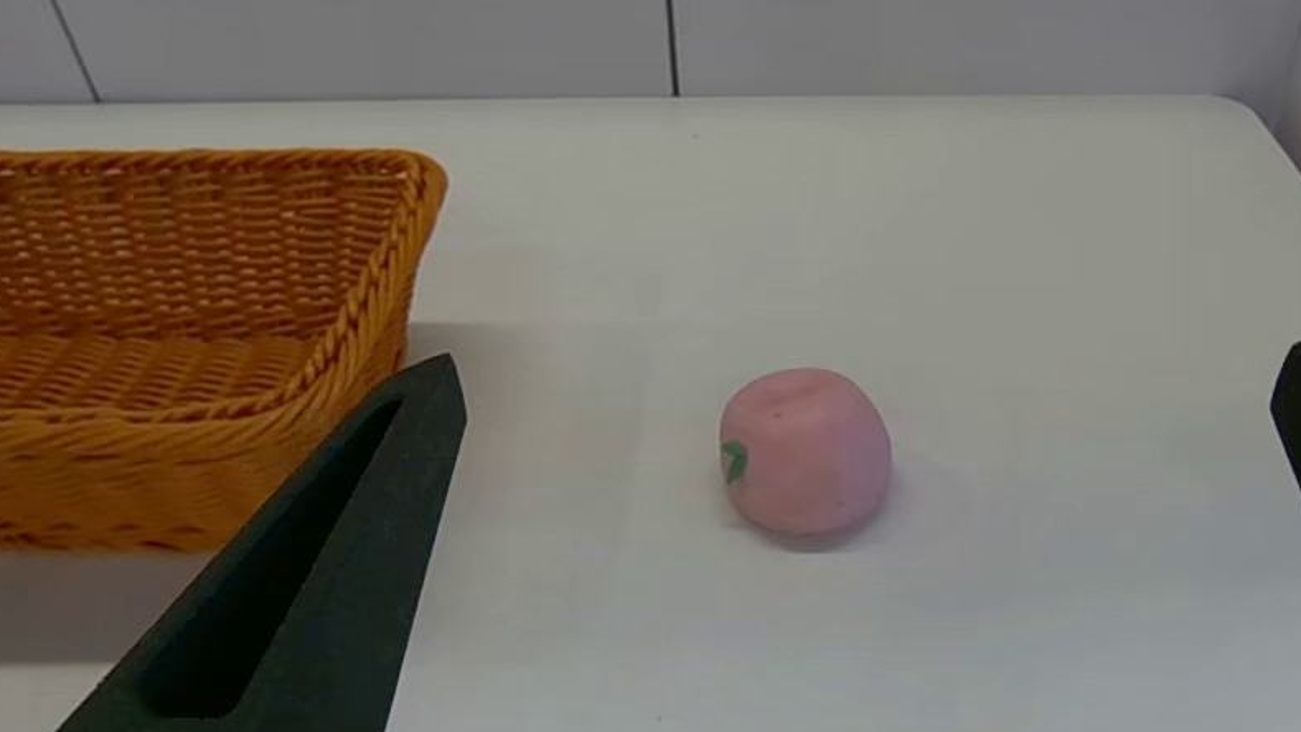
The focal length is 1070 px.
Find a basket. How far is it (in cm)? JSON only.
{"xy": [65, 323], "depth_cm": 49.6}
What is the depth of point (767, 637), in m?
0.37
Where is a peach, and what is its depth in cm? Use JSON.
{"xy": [803, 450], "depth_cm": 37.2}
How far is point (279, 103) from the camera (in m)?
0.73
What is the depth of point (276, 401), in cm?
34.9
